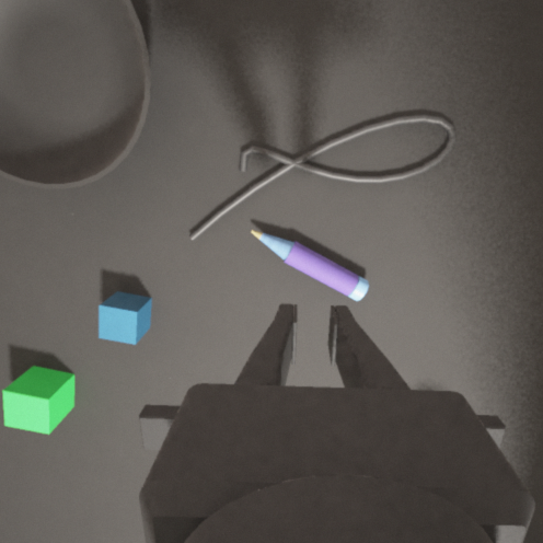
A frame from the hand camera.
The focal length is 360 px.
How far ahead, along the approach direction, is the marker located at [316, 266] from the gripper fingers? Round it. Use a full sentence.
Along where the gripper points, the separation between its tips and the marker located at [316, 266] is 9 cm.
Given the gripper's current pointing direction, how far ahead of the fingertips is the block located at [38, 400]? Round it. Use a full sentence.
Ignoring sideways offset, the block located at [38, 400] is ahead of the fingertips along the tool axis by 7 cm.
how far should the hand go to the side and up or down to be in front of the spot at pixel [289, 56]
Round it. Use a full sentence.
The horizontal and vertical correction to target the spot at pixel [289, 56] is 1 cm to the left and 14 cm up.
In this picture, the bowl located at [66, 80] is left of the gripper or right? Use a full sentence.
With the gripper as reference, the bowl located at [66, 80] sits to the left.
Would moving the gripper 20 cm in its pointing direction leave it still before the bowl located at [66, 80]? True or false?
false
Where does the cube located at [125, 318] sit laterally compared with the fingertips? Round it. Use a full sentence.
Seen from the wrist camera, the cube located at [125, 318] is offset from the fingertips by 14 cm to the left.
